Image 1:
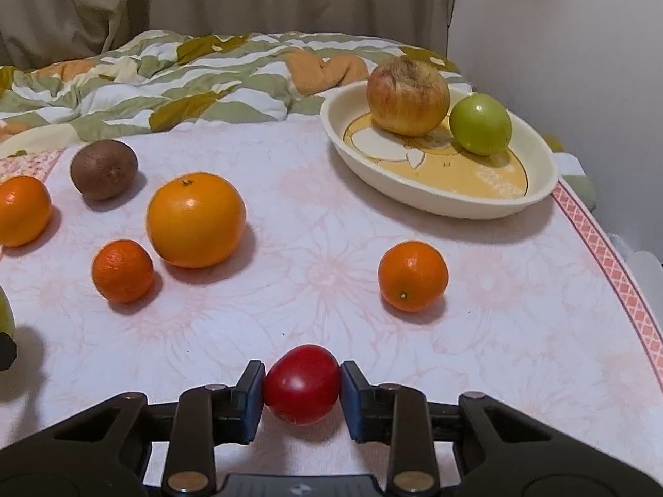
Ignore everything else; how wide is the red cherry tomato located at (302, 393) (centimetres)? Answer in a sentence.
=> A gripper closing on the red cherry tomato located at (302, 393) needs an opening of about 3.0 cm.
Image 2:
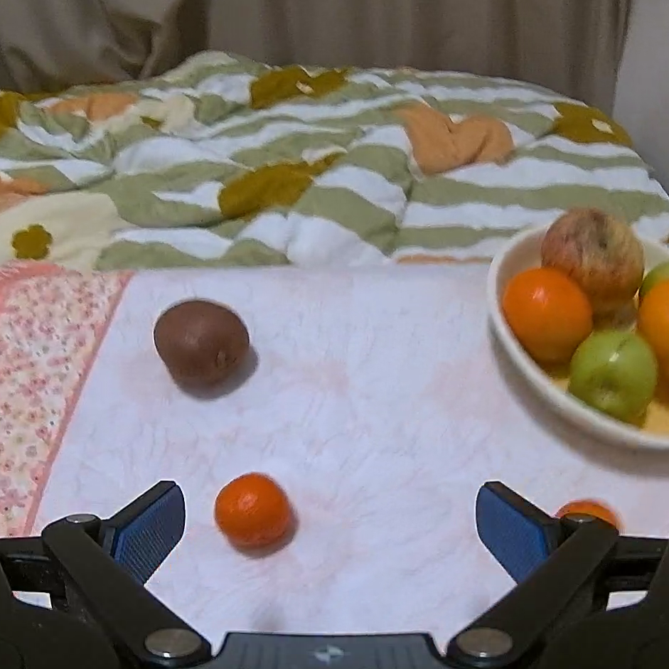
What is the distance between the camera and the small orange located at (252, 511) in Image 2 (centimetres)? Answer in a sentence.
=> Relative to the camera, the small orange located at (252, 511) in Image 2 sits at a depth of 23.0 cm.
